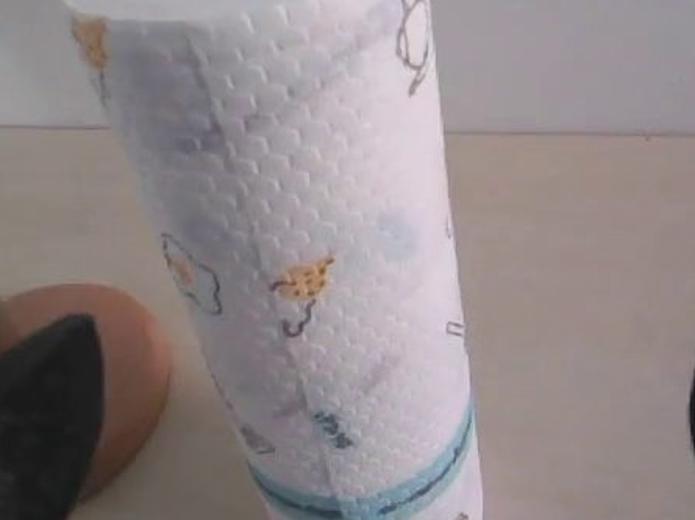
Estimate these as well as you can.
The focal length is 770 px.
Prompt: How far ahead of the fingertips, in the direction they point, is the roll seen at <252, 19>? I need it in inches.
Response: 1.8 inches

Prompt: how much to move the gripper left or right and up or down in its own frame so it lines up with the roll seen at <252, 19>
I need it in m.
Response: left 0.029 meters; up 0.047 meters

